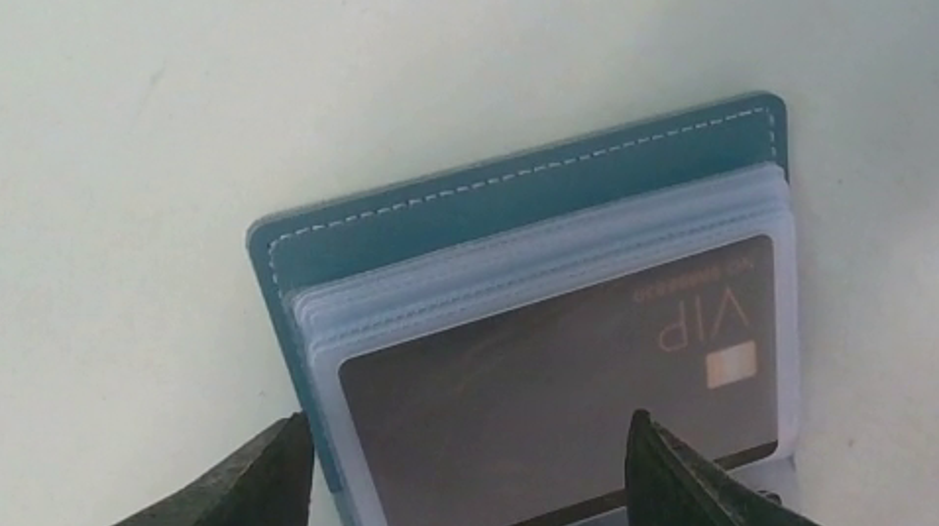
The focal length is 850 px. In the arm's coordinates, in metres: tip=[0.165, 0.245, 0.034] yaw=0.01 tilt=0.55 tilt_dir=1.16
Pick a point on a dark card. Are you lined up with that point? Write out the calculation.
Dark card: pixel (494, 405)
Going straight down, the gripper lands at: (452, 406)
Gap right in the picture ≈ 0.008 m
Gap up in the picture ≈ -0.001 m
Picture right, in the arm's axes = (cos(yaw), sin(yaw)) = (cos(0.01), sin(0.01)) = (1.000, 0.010)
Picture up, in the arm's axes = (-sin(yaw), cos(yaw)) = (-0.010, 1.000)
Move = gap right × picture right + gap up × picture up = 0.008 × (1.000, 0.010) + (-0.001) × (-0.010, 1.000) = (0.008, -0.001) m
New position = tip + move = (0.165, 0.245) + (0.008, -0.001) = (0.173, 0.244) m
Distance to move = √(0.008² + (-0.001)²) = 0.008 m
Lined up (within 0.02 m)? 0.008 < 0.02, so yes
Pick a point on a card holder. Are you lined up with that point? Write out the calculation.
Card holder: pixel (539, 293)
Going straight down, the gripper lands at: (452, 406)
Gap right in the picture ≈ 0.016 m
Gap up in the picture ≈ 0.021 m
Picture right, in the arm's axes = (cos(yaw), sin(yaw)) = (cos(0.01), sin(0.01)) = (1.000, 0.010)
Picture up, in the arm's axes = (-sin(yaw), cos(yaw)) = (-0.010, 1.000)
Move = gap right × picture right + gap up × picture up = 0.016 × (1.000, 0.010) + 0.021 × (-0.010, 1.000) = (0.016, 0.021) m
New position = tip + move = (0.165, 0.245) + (0.016, 0.021) = (0.181, 0.266) m
Distance to move = √(0.016² + 0.021²) = 0.026 m
Lined up (within 0.02 m)? 0.026 ≥ 0.02, so no
